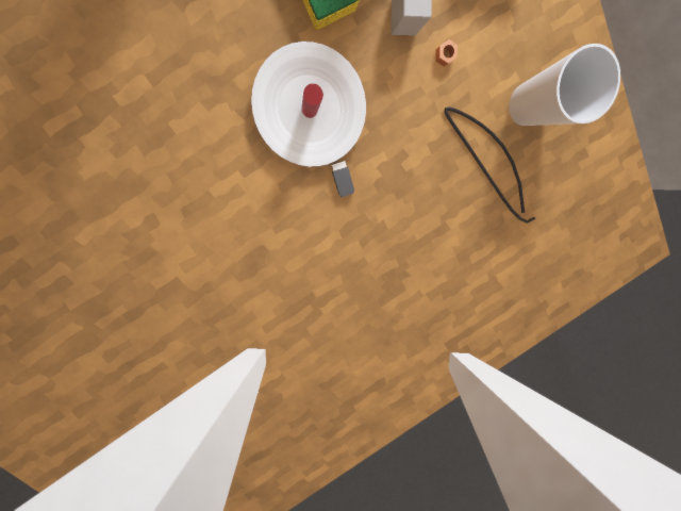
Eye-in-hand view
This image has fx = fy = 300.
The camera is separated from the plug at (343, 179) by 44cm.
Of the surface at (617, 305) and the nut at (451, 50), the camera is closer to the nut at (451, 50).
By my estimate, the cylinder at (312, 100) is 34cm from the camera.
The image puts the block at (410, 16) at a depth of 36cm.
